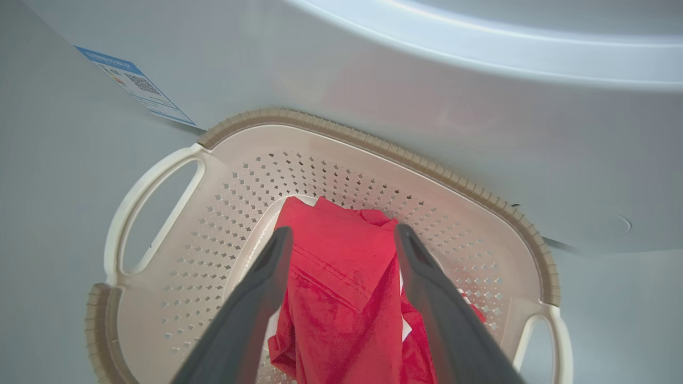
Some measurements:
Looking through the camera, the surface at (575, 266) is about 360 mm away.
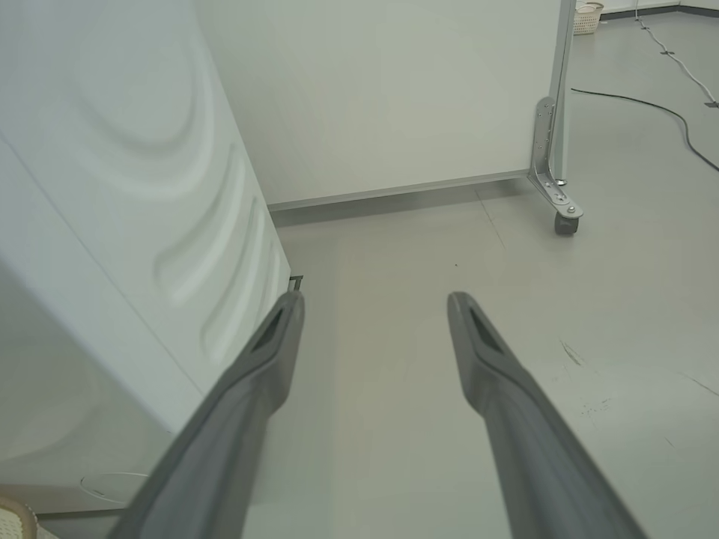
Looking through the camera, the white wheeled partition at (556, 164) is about 869 mm away.
